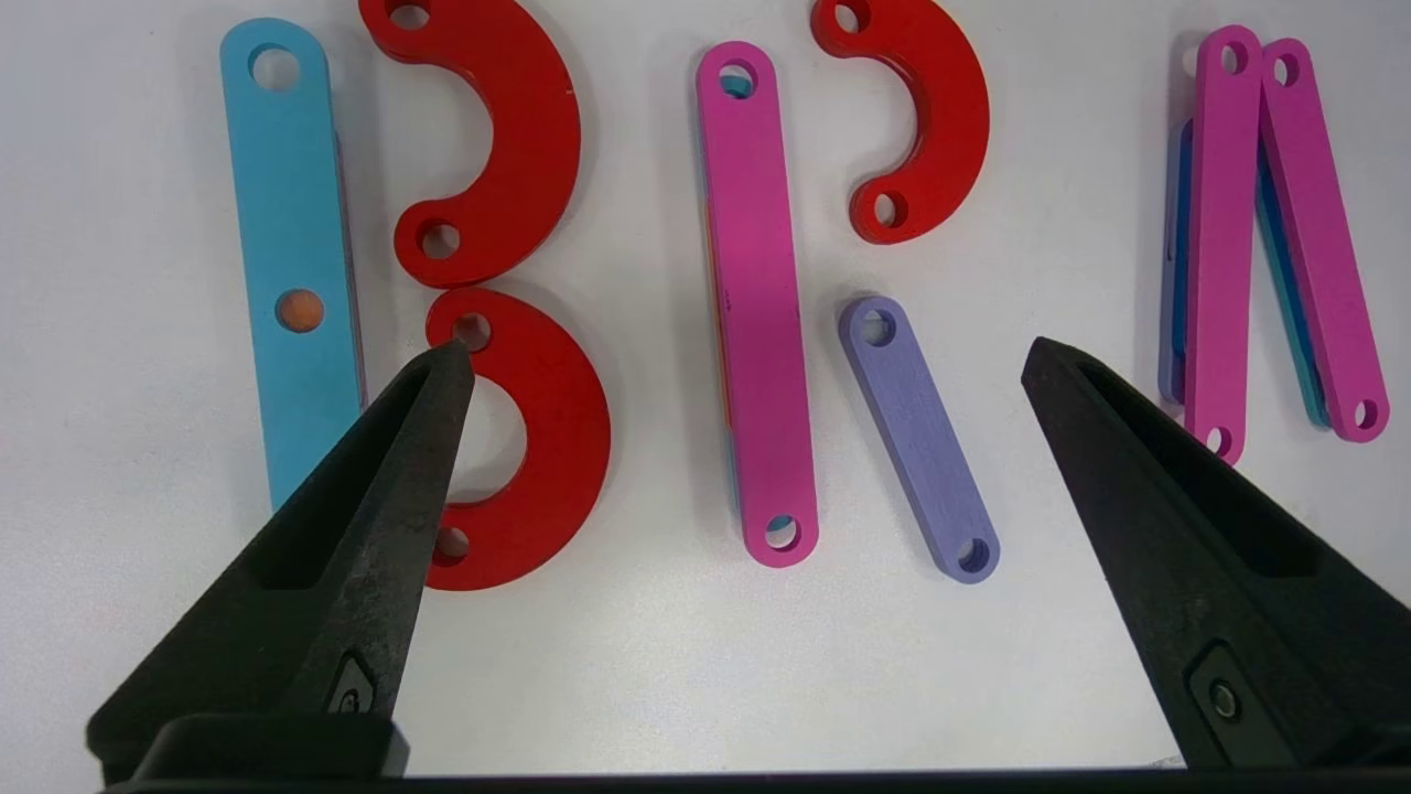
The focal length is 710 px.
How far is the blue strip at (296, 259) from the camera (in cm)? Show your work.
Actual span ≈ 2.1 cm
Edge pixels: (244, 266), (347, 254)
Span in pixels = √((347 - 244)² + (266 - 254)²) = 104 px
Depth = focal length × actual span / span in pixels = 710 × 2.1 / 104 = 14.3 cm
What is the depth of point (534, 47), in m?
0.16
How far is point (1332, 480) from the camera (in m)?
0.24
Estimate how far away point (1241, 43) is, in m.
0.21
